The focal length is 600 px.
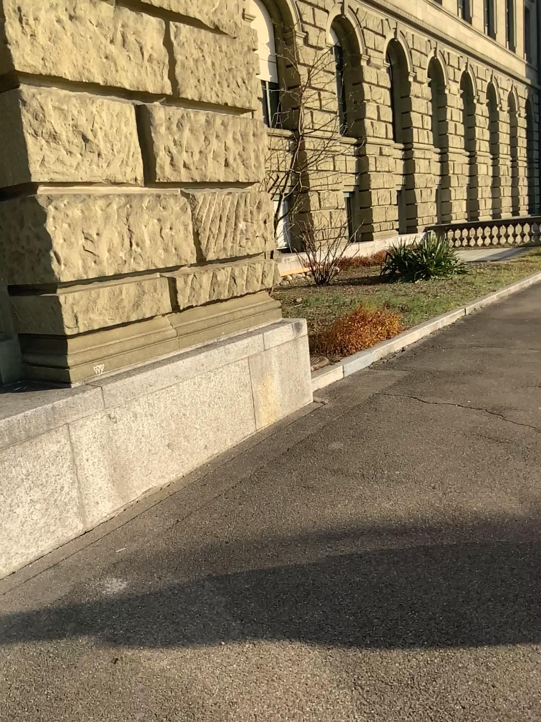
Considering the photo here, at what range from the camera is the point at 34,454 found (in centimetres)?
285

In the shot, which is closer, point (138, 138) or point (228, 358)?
point (138, 138)

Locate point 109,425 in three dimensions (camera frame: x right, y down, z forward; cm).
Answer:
(-86, 39, 323)

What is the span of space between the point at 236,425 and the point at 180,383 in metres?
0.68

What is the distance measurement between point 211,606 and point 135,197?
228 cm

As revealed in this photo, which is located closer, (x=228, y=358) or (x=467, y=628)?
(x=467, y=628)

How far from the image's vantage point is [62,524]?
2.99 metres

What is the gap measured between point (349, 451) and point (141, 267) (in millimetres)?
1727

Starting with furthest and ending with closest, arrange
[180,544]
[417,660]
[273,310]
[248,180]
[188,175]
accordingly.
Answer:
[273,310] > [248,180] > [188,175] > [180,544] > [417,660]

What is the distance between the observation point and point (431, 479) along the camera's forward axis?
3.34 m

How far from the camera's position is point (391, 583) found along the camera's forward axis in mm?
2453

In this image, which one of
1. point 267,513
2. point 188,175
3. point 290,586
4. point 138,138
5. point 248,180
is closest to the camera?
point 290,586

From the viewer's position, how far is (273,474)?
3598mm

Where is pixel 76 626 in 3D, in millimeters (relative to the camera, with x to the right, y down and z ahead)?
(-760, 1073, 2352)

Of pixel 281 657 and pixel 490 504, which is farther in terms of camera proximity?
pixel 490 504

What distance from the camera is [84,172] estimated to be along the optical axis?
3197 mm

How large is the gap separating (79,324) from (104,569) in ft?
4.14

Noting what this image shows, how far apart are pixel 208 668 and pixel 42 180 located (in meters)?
2.37

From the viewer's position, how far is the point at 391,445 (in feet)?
12.6

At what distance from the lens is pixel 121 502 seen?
3.31 metres

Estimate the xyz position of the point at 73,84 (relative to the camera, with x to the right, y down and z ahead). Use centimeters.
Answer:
(-103, -141, 313)

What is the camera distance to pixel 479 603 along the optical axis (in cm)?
229

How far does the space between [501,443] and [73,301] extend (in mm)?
2700
